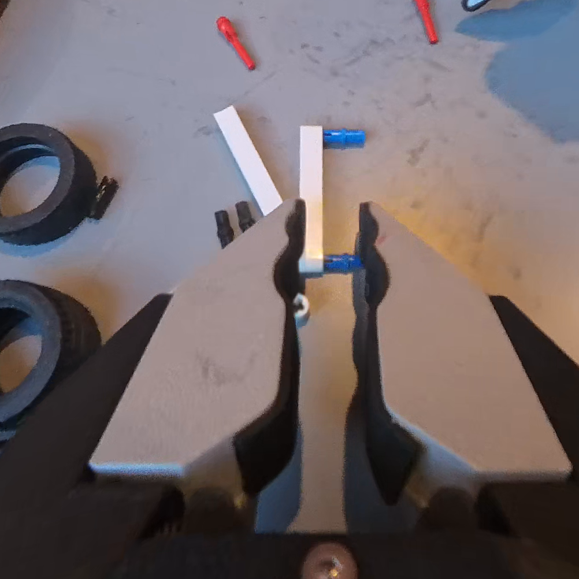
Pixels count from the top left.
Roughly how far is the surface at column 560, row 198 from the surface at column 269, row 107 in the actual scene?
[A] 66 mm
[B] 113 mm
[C] 195 mm
[D] 38 mm
[B] 113 mm
Roughly how far is the surface at column 96, row 103 from the surface at column 221, row 451 in the actual scene?
[A] 166 mm
[B] 59 mm
[C] 99 mm
[A] 166 mm
Roughly how far is the surface at column 319, row 158 from the surface at column 134, row 300 in the actual scene?
[A] 158 mm
[B] 308 mm
[C] 81 mm
[D] 41 mm
[C] 81 mm
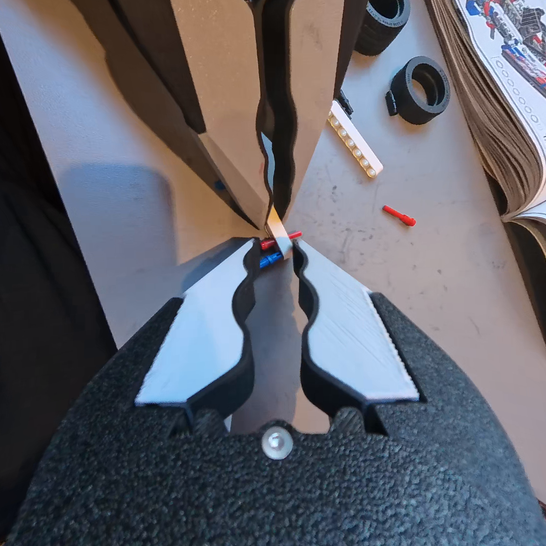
Roughly how far is the surface at column 113, row 173 from the surface at column 149, row 457 in the actual scene?
[A] 283 mm
[B] 131 mm
[B] 131 mm
Roughly how far is the surface at column 427, row 151 from the surface at column 370, row 116 in the actual scene?
[A] 420 mm
[B] 54 mm
[C] 107 mm
[D] 212 mm
[B] 54 mm
Roughly how far is the surface at column 342, row 66 from the surface at column 159, row 182 in the actual scene?
[A] 212 mm
[B] 101 mm
[B] 101 mm
